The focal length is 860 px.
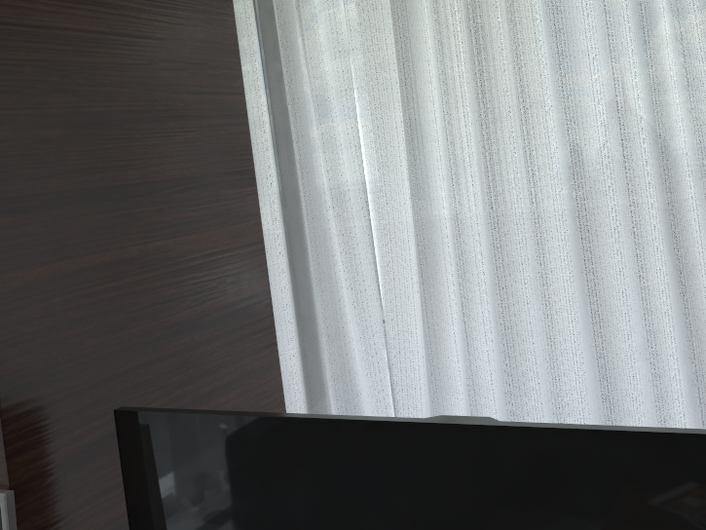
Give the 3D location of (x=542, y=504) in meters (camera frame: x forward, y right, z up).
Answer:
(1.14, 0.24, -0.30)

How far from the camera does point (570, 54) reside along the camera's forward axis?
91.0 inches

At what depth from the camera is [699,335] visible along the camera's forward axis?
229 cm

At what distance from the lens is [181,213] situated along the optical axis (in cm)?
179

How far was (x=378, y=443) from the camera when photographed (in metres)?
1.24

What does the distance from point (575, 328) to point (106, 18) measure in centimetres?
157

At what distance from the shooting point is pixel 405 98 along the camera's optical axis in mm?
2522

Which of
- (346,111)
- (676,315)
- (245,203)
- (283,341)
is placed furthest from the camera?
(283,341)

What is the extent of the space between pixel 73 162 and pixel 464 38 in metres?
1.38

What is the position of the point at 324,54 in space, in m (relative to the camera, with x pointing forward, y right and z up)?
(2.71, -0.09, 0.68)

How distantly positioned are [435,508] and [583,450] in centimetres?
23

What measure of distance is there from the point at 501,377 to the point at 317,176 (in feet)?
2.79

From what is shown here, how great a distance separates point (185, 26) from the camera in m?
1.83

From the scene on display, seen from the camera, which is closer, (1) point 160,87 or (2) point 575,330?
(1) point 160,87

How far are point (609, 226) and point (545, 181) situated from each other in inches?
8.4

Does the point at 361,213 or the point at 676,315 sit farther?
the point at 361,213

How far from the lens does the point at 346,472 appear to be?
4.18 feet

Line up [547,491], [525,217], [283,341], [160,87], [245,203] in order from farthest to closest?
[283,341]
[525,217]
[245,203]
[160,87]
[547,491]

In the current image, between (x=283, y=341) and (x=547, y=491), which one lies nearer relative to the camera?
(x=547, y=491)

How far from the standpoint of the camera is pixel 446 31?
250 cm

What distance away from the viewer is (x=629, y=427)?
1081 mm

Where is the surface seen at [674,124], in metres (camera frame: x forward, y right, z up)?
(2.26, 0.85, 0.37)

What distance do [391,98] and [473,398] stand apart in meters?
0.94
